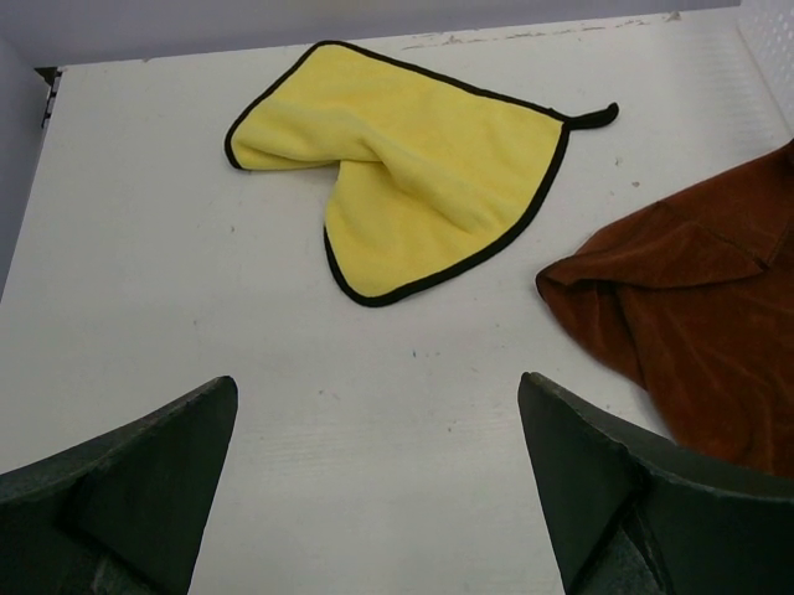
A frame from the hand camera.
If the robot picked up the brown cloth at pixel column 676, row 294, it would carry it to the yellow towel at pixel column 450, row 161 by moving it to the left in the frame.
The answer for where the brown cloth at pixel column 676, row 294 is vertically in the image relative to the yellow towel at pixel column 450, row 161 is down.
